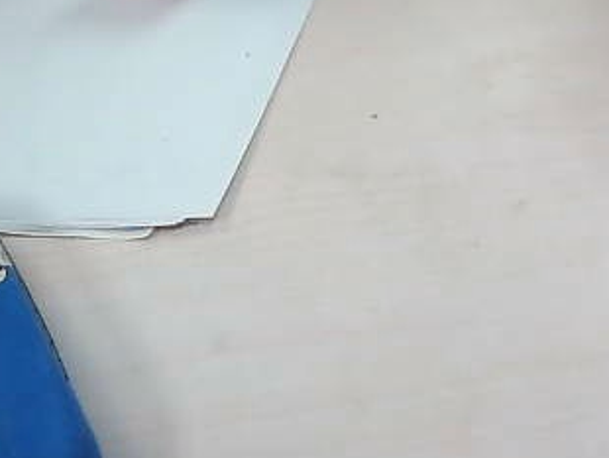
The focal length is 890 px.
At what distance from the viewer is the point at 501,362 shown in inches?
9.30

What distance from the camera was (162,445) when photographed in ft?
0.788

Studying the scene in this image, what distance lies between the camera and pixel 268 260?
28.1cm

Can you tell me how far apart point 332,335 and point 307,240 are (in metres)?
0.040

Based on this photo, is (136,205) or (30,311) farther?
(136,205)

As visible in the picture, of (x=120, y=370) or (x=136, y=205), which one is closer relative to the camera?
(x=120, y=370)

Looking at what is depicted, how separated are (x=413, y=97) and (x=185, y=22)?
0.128 m

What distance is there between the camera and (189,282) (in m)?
0.281

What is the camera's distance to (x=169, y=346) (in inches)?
10.40

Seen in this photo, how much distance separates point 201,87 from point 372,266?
0.129m

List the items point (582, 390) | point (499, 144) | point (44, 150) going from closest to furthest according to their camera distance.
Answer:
1. point (582, 390)
2. point (499, 144)
3. point (44, 150)

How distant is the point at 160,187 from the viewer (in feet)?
1.046

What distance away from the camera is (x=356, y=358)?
9.71 inches

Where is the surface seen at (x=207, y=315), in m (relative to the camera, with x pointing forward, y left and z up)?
(0.270, 0.029, -0.026)

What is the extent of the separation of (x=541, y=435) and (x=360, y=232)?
0.088 metres

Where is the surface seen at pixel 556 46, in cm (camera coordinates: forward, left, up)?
(32.9, -9.3, 6.8)

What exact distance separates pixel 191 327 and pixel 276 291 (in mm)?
27

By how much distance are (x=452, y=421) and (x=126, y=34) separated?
0.252 metres

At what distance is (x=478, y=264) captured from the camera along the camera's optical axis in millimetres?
262

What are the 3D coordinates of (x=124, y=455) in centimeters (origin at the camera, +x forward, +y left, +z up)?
(24.0, 4.8, -6.0)

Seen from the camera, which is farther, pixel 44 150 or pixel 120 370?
pixel 44 150

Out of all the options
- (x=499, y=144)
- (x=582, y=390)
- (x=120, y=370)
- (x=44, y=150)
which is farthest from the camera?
(x=44, y=150)

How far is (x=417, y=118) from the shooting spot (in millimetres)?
316
